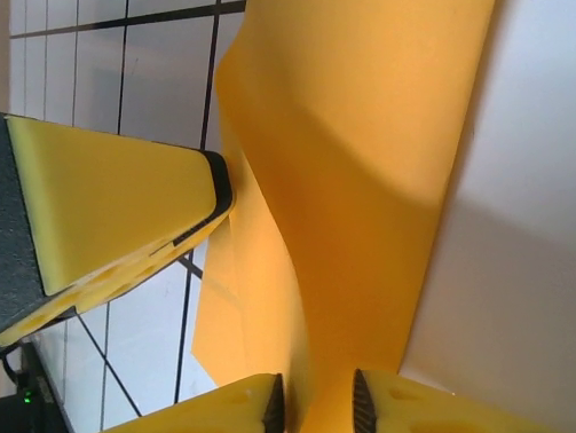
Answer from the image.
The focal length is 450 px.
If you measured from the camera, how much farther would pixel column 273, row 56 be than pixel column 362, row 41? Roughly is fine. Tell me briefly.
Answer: by 29 millimeters
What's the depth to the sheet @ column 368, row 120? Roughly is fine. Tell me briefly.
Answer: Maybe 109 millimeters.
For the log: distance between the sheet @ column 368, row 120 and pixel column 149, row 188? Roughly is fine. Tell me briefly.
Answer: Looks like 53 millimeters.
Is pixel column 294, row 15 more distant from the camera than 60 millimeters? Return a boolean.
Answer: True
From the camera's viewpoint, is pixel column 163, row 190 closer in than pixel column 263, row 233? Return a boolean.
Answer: True
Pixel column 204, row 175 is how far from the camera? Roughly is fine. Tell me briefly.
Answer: Around 109 millimeters.
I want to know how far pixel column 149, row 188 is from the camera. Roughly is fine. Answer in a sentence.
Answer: It's about 101 millimeters away.
